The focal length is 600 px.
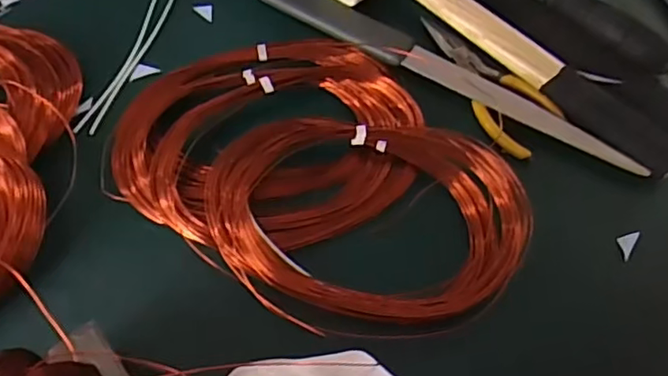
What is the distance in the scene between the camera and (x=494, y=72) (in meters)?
0.386

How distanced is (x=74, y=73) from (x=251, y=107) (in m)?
0.122

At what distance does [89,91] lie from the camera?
1.303ft

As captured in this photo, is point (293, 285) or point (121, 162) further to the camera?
point (121, 162)

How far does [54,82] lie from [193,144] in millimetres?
104

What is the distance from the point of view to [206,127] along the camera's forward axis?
369 mm

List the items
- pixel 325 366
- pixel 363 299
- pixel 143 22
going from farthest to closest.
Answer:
pixel 143 22
pixel 363 299
pixel 325 366

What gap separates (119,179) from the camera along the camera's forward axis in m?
0.363

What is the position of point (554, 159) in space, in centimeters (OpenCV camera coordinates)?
(13.3, -1.7, 35.5)

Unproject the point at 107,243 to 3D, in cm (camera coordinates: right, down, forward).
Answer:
(-13.4, 3.3, 35.7)

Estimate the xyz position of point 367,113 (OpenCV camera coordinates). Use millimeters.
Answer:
(21, -46, 370)

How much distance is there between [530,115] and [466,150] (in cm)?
5.6

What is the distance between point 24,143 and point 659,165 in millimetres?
374

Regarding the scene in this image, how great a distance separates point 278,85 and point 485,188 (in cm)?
14.3

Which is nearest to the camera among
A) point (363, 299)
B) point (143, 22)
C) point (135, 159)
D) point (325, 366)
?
point (325, 366)

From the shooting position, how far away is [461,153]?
339 mm

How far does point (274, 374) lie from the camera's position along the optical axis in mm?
229

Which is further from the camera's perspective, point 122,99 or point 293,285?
point 122,99

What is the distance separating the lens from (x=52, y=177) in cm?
37.2

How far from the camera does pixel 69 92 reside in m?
0.392

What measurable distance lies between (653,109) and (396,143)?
0.516 feet

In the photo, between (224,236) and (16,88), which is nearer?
(224,236)

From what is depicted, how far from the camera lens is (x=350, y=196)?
0.352 meters
